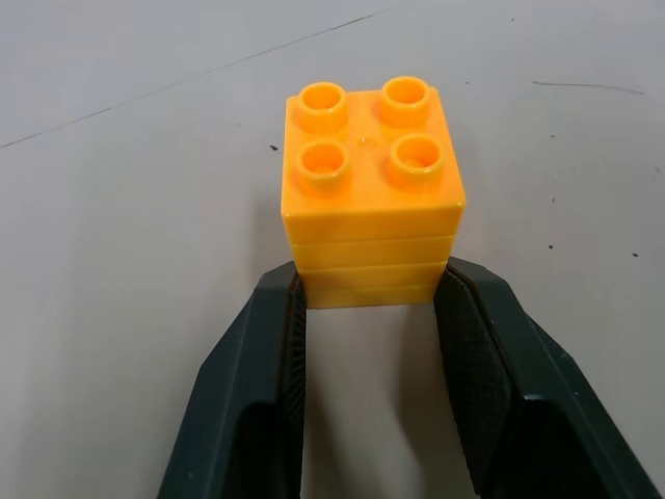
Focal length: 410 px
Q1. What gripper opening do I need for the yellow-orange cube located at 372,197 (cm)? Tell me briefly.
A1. Width-wise, the yellow-orange cube located at 372,197 comes in at 3.3cm.

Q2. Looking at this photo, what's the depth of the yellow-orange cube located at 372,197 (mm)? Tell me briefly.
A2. The camera sees the yellow-orange cube located at 372,197 at a depth of 74mm.

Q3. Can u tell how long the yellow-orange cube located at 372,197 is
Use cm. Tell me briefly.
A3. A ruler laid along the yellow-orange cube located at 372,197 would read about 4.8cm.

